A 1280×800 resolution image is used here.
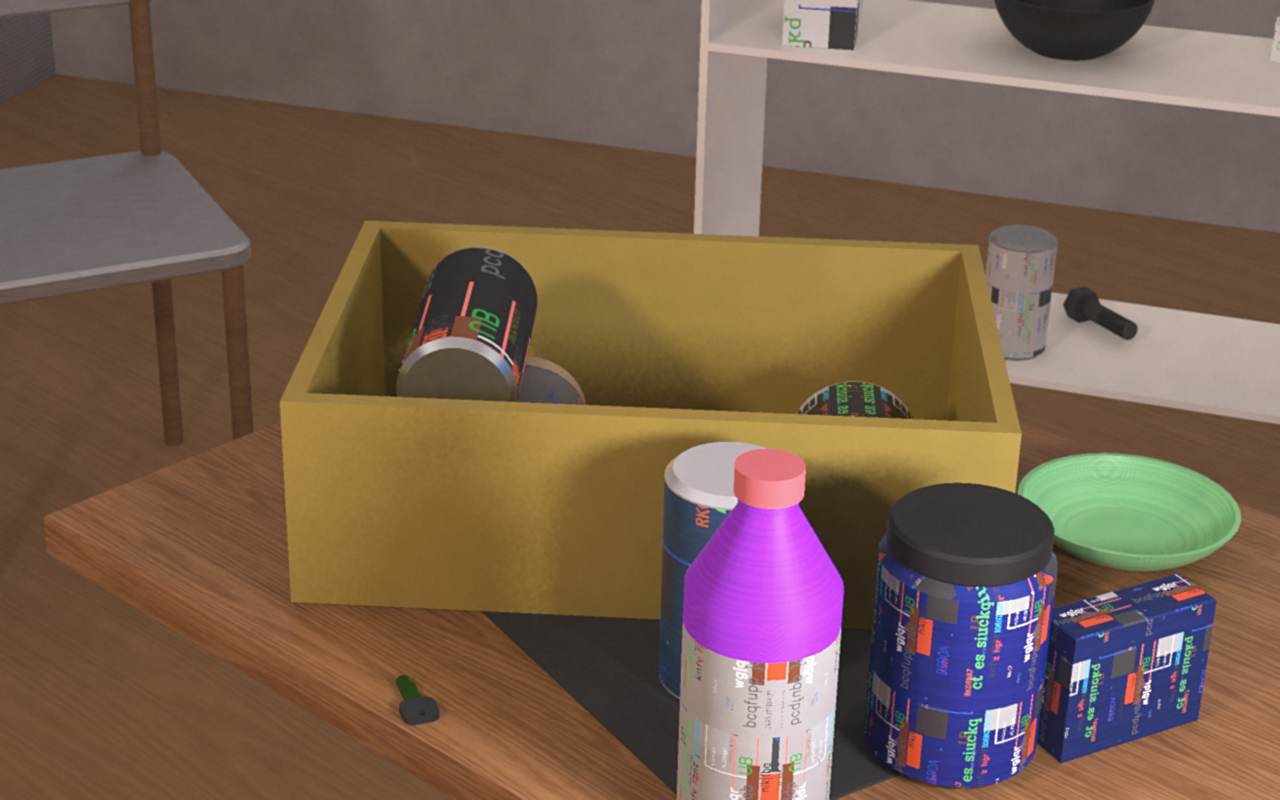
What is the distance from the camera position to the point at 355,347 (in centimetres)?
127.7

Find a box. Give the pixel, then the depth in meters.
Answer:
(1124, 666), 1.050 meters

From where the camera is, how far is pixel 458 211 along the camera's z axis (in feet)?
13.77

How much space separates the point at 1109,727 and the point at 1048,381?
1087 millimetres

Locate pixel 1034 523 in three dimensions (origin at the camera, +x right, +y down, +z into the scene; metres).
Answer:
(0.183, 0.057, 1.008)

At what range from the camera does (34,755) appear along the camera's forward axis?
255.9 centimetres

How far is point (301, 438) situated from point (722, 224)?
1.16m

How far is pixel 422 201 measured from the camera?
4.24 meters

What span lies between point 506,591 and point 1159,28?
1.25 m

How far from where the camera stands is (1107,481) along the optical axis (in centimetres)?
129.5

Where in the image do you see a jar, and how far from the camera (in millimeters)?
(960,635), 990 millimeters

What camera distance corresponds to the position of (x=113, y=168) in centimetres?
303.3

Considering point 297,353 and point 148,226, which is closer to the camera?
point 148,226

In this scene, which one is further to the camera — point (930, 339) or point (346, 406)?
point (930, 339)

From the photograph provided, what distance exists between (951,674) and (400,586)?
0.32m

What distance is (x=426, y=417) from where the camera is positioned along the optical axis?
112.2 centimetres

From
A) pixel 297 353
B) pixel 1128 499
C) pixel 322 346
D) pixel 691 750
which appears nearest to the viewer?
pixel 691 750

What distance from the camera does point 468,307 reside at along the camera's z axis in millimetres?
1189

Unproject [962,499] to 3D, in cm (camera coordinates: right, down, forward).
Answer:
(15.2, 4.7, 102.8)
